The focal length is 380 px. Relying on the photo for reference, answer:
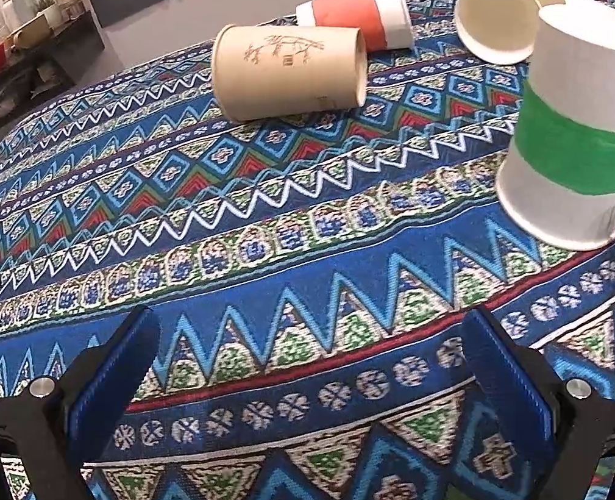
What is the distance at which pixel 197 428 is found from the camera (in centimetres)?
12.6

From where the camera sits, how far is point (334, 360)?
0.135 meters

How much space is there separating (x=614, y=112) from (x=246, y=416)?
6.73 inches

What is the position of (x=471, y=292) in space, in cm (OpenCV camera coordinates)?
(6.5, 1.8, 14.0)

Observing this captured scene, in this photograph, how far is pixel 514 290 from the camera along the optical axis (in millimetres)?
135

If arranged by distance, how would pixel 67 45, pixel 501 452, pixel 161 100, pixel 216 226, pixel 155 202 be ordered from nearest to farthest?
1. pixel 501 452
2. pixel 216 226
3. pixel 155 202
4. pixel 161 100
5. pixel 67 45

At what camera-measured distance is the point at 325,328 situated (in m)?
0.144

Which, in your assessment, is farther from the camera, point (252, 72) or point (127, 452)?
point (252, 72)

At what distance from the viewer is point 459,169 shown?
0.183m

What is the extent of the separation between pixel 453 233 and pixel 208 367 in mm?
119

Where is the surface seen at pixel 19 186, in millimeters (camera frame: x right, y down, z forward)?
(-279, -52, 281)

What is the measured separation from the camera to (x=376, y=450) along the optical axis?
111 millimetres

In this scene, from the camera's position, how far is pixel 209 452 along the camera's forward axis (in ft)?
0.390

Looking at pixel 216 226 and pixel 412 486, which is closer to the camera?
pixel 412 486

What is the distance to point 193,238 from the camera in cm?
19.0

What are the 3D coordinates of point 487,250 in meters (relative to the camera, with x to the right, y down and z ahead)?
(0.078, 0.002, 0.149)

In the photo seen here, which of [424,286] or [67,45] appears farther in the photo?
[67,45]

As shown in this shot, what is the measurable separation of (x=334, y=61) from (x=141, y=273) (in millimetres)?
155

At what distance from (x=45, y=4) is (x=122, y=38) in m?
0.282

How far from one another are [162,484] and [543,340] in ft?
0.491

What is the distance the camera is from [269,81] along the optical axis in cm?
20.2

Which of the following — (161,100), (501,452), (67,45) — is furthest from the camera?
(67,45)

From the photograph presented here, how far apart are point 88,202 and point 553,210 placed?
0.912ft
